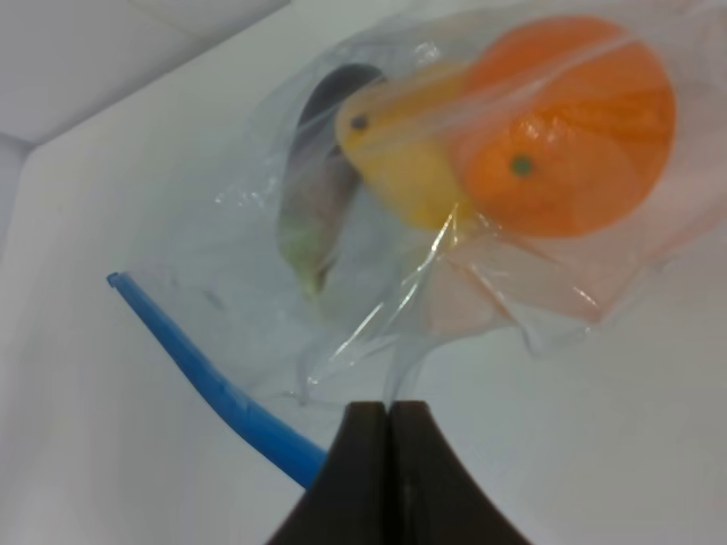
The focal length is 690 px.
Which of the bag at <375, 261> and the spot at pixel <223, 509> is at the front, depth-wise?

bag at <375, 261>

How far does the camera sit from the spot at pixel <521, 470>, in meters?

0.288

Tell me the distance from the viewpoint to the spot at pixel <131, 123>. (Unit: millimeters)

612

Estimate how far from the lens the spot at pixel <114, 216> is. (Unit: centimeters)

59.6

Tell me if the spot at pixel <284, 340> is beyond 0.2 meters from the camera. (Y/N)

Y

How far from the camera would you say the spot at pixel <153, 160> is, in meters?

0.568

